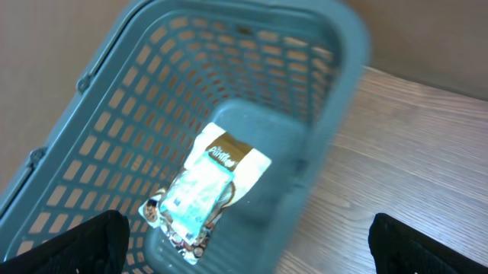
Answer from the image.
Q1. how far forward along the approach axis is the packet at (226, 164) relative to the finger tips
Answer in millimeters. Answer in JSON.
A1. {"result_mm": 315}

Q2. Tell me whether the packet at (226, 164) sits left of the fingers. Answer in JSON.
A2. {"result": true}

